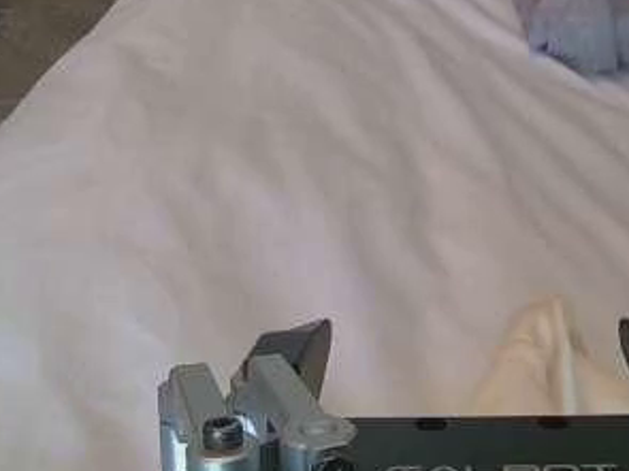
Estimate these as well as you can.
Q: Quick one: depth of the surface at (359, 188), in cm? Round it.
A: The camera is 42 centimetres from the surface at (359, 188).
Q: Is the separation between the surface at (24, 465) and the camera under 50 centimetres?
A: yes
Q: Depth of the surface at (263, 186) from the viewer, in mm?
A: It's 396 millimetres away.
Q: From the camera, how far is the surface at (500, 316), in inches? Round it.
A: Looks like 14 inches.
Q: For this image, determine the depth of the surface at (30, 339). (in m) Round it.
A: That's 0.29 metres.
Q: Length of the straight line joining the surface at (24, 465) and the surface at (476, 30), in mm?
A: Around 575 millimetres, point to point.
